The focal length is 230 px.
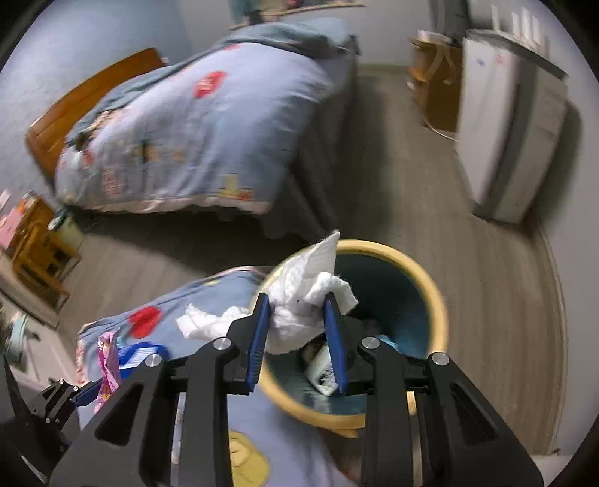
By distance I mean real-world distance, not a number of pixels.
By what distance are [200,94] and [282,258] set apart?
0.49m

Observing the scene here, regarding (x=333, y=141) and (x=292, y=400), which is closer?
(x=292, y=400)

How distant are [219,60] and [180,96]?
4.72 inches

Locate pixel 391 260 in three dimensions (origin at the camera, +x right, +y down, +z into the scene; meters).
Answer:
(0.136, 0.022, 0.311)

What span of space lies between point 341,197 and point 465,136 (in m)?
0.57

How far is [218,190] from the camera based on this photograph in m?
0.35

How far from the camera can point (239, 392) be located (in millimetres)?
65

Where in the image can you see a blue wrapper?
[140,354]

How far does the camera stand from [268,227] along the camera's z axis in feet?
1.78

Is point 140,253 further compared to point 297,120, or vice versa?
point 140,253

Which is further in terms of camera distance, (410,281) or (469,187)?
(469,187)

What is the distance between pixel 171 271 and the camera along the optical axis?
74.3 centimetres

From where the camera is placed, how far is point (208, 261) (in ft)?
2.41

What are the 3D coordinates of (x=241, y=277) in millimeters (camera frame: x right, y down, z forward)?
(-93, 54, 381)

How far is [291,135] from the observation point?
31.1 centimetres

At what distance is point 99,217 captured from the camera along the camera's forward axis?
3.922 feet

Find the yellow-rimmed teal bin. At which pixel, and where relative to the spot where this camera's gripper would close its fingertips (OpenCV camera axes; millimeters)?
(434,295), offset (181, 30, 131)

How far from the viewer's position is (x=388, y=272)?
328mm

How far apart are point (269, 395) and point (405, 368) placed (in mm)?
225
